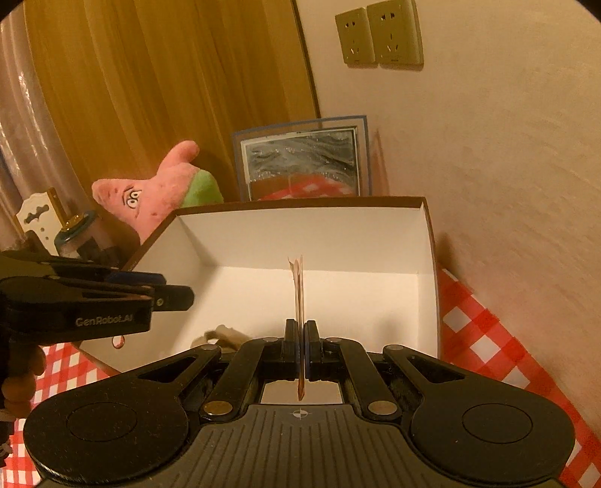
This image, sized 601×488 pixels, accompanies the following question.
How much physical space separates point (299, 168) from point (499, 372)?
1.259 feet

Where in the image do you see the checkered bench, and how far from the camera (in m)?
(487, 337), 0.255 m

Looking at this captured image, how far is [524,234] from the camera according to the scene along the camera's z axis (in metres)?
0.21

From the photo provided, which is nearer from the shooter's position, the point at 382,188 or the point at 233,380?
the point at 233,380

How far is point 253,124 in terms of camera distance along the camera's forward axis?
0.50 m

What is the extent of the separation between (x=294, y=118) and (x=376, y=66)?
247 millimetres

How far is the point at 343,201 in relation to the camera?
0.999 feet

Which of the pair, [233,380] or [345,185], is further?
[345,185]

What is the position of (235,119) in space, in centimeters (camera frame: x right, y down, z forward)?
(-12.3, -26.7, 47.7)

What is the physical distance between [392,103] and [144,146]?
16.86 inches

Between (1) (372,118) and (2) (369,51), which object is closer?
(2) (369,51)

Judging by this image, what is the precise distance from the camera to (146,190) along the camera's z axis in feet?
1.34

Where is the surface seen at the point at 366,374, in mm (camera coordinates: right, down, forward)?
(18, 31, 71)

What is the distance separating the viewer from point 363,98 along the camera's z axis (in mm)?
374

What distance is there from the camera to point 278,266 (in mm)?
404

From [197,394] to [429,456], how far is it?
0.193ft

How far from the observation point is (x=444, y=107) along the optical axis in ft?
0.79

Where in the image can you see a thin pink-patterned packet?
(299, 289)

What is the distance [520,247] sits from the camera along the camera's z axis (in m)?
0.22
